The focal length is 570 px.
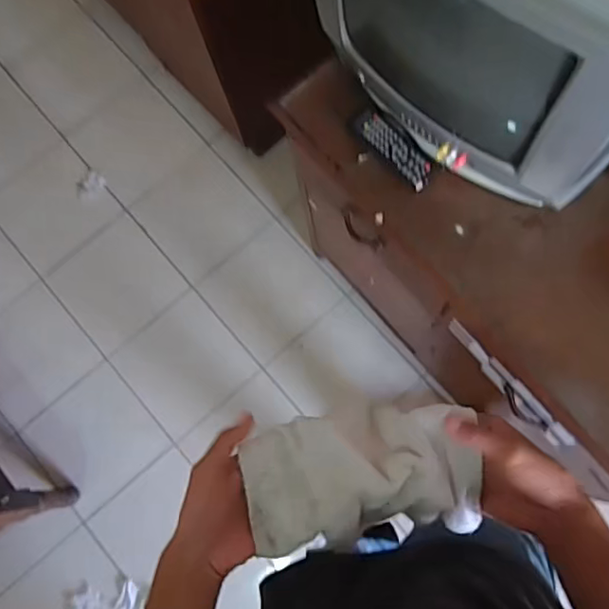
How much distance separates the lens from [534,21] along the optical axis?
1.826ft

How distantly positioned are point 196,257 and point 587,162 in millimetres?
1148

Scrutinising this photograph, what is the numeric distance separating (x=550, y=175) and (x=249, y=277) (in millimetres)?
979

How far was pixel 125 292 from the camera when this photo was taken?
160.0cm

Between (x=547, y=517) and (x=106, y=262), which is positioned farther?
(x=106, y=262)

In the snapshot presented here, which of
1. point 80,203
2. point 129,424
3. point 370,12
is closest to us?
point 370,12

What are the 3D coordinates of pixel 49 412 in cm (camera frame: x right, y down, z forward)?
(-68.0, 29.4, 155.3)

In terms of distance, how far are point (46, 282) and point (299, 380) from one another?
75.4 cm

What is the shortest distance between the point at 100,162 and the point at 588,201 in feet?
4.446

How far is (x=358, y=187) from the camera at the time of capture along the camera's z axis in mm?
884

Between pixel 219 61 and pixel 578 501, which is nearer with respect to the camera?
pixel 578 501

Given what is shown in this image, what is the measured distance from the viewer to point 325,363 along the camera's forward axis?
59.92 inches

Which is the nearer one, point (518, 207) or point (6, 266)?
point (518, 207)

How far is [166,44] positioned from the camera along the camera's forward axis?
1.606m

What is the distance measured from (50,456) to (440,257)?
1200 millimetres

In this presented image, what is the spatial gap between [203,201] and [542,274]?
1.044 meters

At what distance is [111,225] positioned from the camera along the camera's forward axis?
5.412ft

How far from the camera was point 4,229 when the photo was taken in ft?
5.497

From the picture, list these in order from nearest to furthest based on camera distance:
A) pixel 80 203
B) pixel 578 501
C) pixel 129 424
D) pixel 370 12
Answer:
pixel 578 501
pixel 370 12
pixel 129 424
pixel 80 203

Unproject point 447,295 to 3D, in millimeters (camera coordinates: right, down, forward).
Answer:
(223, -13, 870)

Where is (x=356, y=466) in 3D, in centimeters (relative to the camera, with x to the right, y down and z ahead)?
(4.4, 13.4, 45.8)

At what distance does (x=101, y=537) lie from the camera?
1473 mm

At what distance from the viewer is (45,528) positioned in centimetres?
147.1
